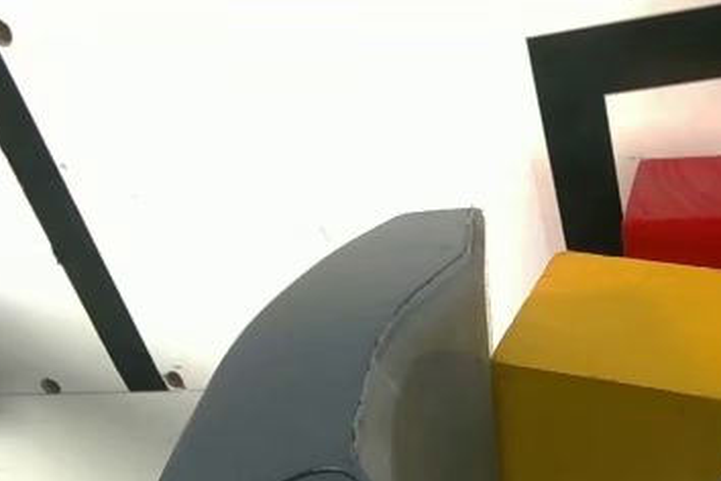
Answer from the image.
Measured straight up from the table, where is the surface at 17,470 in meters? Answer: 0.000 m
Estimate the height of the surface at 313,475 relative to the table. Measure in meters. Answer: 0.160 m
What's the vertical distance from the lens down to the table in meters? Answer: 0.210 m
